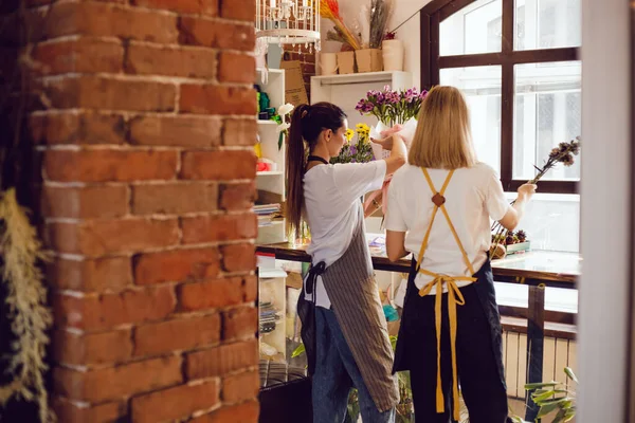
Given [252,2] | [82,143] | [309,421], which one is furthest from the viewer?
[309,421]

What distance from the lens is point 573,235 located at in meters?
5.51

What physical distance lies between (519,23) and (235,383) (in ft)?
15.4

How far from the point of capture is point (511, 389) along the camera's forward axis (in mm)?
3051

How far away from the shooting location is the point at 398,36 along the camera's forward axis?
615 cm

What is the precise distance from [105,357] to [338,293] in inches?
62.2

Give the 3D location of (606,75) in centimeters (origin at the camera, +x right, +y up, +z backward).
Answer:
(67, 31, -181)

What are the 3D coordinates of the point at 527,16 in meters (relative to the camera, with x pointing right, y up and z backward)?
(1.50, 1.39, -5.59)

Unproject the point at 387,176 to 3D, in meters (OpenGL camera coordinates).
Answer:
(0.27, 0.14, -3.01)

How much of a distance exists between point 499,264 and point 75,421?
2068 millimetres

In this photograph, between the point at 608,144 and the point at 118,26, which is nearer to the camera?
the point at 118,26

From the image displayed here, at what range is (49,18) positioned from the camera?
1366 millimetres

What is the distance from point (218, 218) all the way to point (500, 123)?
4552mm

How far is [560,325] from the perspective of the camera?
2998mm

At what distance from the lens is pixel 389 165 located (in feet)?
9.61

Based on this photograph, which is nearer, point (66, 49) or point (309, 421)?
point (66, 49)

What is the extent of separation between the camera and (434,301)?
2.58m

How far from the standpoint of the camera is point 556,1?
5516mm

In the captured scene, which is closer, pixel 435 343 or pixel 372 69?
pixel 435 343

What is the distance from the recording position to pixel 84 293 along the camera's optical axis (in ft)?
4.32

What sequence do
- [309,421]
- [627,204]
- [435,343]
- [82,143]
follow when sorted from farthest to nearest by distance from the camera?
[309,421]
[435,343]
[627,204]
[82,143]

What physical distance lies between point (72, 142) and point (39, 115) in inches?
4.8

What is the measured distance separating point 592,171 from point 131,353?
1132mm
